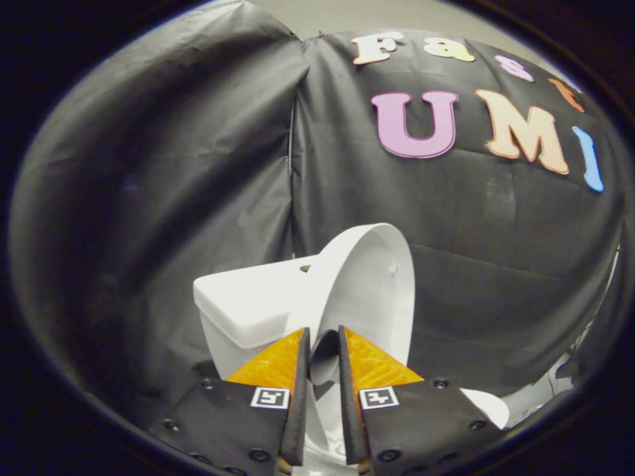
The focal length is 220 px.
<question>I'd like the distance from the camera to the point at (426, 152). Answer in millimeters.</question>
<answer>581mm</answer>
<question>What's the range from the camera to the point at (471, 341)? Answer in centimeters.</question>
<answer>51.6cm</answer>
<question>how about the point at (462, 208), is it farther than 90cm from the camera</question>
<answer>no</answer>
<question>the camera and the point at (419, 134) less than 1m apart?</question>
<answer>yes</answer>
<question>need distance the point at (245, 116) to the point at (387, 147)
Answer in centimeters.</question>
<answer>48.6cm</answer>
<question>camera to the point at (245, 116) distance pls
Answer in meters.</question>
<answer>0.553m</answer>
